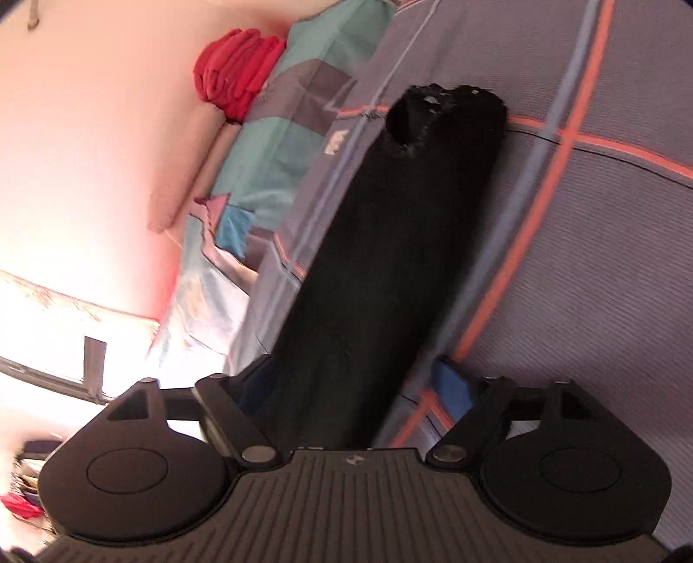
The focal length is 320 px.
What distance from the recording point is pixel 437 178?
15.8 cm

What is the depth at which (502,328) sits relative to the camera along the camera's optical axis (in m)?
0.126

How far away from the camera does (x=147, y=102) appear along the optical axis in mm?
944

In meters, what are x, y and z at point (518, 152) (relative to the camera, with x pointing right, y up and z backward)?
(0.081, 0.064, -0.136)

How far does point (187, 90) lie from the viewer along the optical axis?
100.0 cm

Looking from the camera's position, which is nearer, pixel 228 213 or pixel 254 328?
pixel 254 328

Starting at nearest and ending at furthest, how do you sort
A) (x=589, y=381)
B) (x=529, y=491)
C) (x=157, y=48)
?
(x=529, y=491), (x=589, y=381), (x=157, y=48)

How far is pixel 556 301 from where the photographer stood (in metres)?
0.110

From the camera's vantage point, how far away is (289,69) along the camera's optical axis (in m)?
0.707

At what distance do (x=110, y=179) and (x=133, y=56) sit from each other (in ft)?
1.732

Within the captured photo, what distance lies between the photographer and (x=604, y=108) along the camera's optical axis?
0.325 ft

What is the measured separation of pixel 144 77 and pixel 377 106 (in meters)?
1.254

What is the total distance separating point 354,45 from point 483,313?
73.3 cm

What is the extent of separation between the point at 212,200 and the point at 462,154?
921 millimetres

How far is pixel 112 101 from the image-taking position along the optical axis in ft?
2.839

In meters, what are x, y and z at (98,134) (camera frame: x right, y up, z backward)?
(-1.033, 0.597, -0.894)

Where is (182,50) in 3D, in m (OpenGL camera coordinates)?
(-0.682, 0.917, -0.900)

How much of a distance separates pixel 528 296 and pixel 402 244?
72mm

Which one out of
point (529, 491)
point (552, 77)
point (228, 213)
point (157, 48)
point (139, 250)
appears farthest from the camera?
point (139, 250)

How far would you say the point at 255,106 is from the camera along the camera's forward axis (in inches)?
34.21

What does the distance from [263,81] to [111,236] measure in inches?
35.90

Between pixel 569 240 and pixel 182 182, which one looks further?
pixel 182 182

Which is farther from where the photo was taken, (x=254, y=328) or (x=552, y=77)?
(x=254, y=328)
